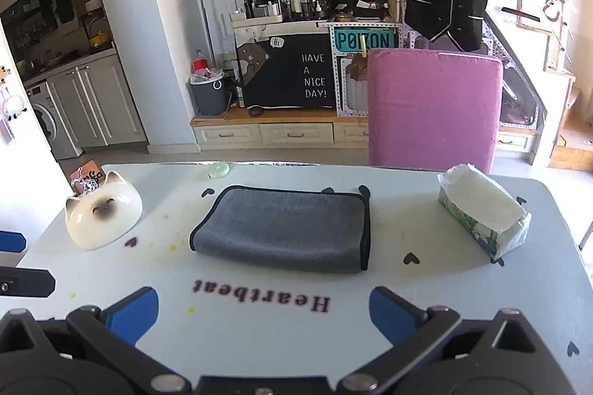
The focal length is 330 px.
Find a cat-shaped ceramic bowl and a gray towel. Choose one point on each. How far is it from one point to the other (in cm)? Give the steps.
Cat-shaped ceramic bowl: at (104, 214), depth ≈ 59.6 cm
Gray towel: at (270, 228), depth ≈ 57.9 cm
Difference in the image plane ≈ 33.1 cm
Depth difference = 59.6 − 57.9 = 1.7 cm
Distance = √(difference in the image plane² + depth difference²) = √(33.1² + 1.7²) = 33.1 cm
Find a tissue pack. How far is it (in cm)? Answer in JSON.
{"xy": [491, 216], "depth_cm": 43.2}
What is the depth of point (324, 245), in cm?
52.4
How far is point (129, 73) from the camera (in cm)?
206.0
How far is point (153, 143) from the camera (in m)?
2.45
